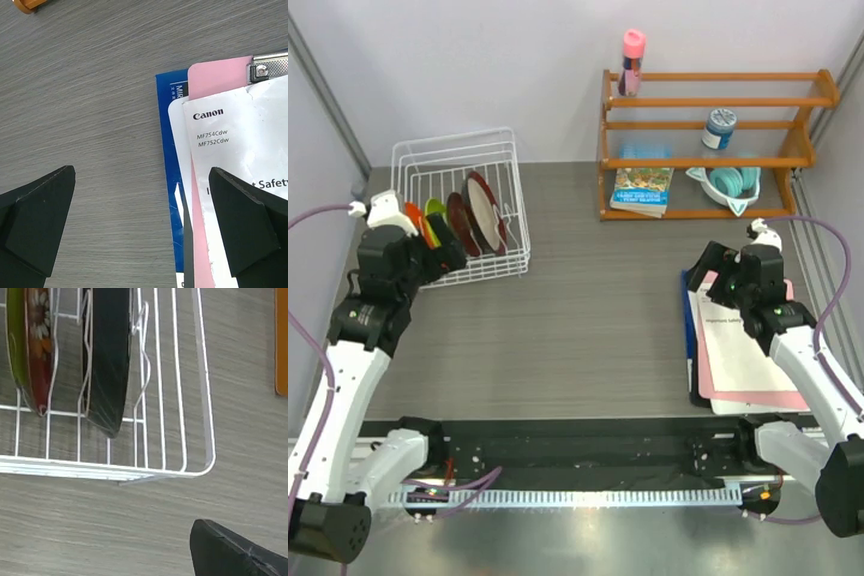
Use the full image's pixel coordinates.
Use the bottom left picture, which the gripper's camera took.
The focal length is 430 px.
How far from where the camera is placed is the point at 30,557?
0.373 meters

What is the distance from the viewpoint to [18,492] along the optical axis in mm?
388

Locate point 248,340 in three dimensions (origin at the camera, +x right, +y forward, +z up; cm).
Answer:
(13.0, 57.9, 11.5)

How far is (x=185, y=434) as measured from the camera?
1.609 feet

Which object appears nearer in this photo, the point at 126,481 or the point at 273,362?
the point at 126,481

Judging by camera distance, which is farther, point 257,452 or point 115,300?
point 257,452

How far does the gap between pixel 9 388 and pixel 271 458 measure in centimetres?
31.7

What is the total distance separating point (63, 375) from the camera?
1.471 ft

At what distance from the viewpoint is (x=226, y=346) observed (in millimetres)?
559

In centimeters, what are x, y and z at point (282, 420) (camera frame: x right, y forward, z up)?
(16.8, 56.0, 1.3)

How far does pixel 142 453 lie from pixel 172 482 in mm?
45

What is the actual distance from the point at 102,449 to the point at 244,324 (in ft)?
0.889

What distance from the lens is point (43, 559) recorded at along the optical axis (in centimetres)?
37.8

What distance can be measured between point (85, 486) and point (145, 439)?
0.088 m

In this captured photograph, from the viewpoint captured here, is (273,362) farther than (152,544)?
Yes

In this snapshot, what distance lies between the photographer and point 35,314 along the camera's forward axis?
0.295 m

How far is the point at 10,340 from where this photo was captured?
0.293 meters
